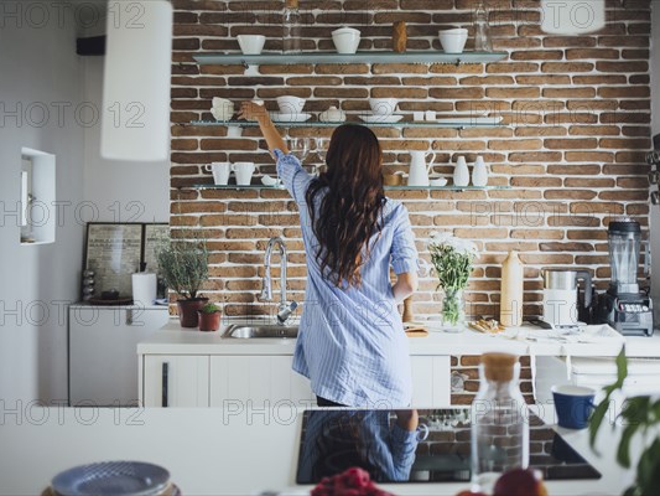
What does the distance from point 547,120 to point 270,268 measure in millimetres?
1659

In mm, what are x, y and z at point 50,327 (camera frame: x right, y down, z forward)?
(-2009, 573, 5000)

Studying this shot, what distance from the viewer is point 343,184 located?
7.49ft

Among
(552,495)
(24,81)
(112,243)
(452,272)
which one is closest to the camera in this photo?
(552,495)

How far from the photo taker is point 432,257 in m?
3.46

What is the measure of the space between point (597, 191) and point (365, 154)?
1.87 meters

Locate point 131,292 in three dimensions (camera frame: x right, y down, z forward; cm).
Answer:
(-158, 35, 553)

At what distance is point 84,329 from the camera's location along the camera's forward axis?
5.17 meters

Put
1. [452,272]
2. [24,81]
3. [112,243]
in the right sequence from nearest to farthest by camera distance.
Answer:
[452,272]
[24,81]
[112,243]

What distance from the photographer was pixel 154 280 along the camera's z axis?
524 centimetres

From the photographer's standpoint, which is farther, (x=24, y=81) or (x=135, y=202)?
(x=135, y=202)

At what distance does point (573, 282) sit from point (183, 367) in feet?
6.25

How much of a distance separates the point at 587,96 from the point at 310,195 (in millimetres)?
2022

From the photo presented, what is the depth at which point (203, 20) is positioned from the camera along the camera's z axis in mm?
3639

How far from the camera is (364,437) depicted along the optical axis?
158 cm

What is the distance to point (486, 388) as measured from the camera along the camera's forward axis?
1.23m

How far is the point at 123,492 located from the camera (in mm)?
1131

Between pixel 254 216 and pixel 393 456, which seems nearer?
pixel 393 456

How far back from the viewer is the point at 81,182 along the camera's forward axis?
18.3 ft

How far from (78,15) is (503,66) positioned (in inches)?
136

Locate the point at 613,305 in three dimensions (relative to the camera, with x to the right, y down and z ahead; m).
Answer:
(1.37, 0.28, 3.31)

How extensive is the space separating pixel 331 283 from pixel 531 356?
1351mm
